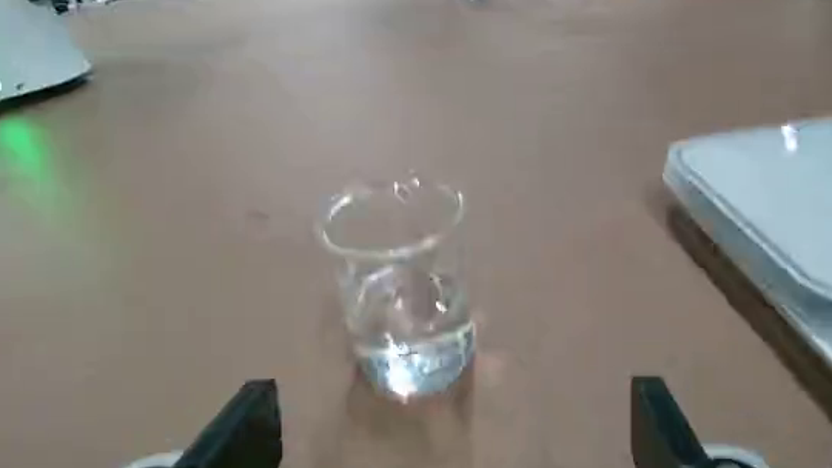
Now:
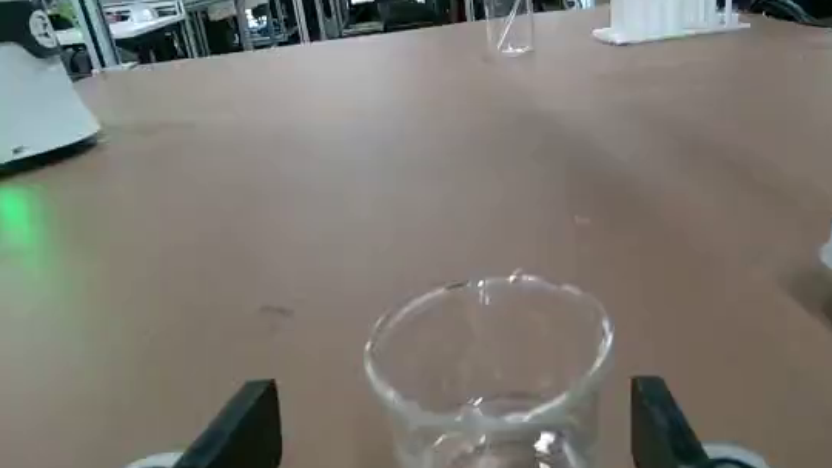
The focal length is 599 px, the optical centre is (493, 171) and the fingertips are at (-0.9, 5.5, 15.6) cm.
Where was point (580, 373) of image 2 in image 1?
[448, 225]
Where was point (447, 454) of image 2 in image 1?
[375, 295]
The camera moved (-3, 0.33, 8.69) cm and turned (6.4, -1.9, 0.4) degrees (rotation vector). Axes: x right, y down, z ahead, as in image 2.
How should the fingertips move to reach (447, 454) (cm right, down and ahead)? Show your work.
In image 1: (375, 295)
Lens distortion: small
With the camera's turn undone = (375, 295) rotated by (-6.4, 1.9, -0.4) degrees = (393, 367)
Shift in y = 367 - 454 = -87 px
Pixels from centre = 367 - 171 = 196 px
Depth = (focal length * move down - pixels from centre * move ahead) / shift = (599 * 0.33 - 196 * 8.69) / (-87) = (197.67 - 1703.24) / (-87) = -1505.57 / (-87) = 17.3 cm
Right of the camera = (x - centre x) * depth / focal length = (447 - 493) * 17.3 / 599 = -1.3 cm
Down from the camera = (y - centre y) * depth / focal length = (454 - 171) * 17.3 / 599 = 8.2 cm
From the fingertips = (right, down, depth) - fingertips = (-1.3, 8.2, 17.3) - (-0.9, 5.5, 15.6) = (-0.4, 2.7, 1.7) cm
Between the fingers? no
